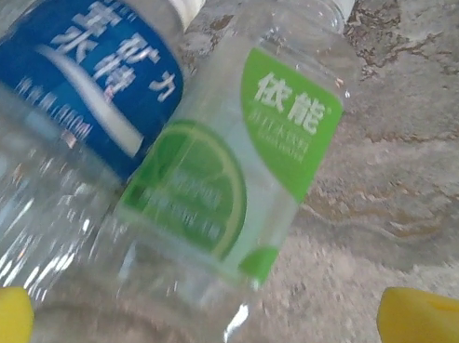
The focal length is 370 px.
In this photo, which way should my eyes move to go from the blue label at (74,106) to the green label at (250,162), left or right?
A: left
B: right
B
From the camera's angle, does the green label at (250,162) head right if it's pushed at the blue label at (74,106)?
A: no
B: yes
A
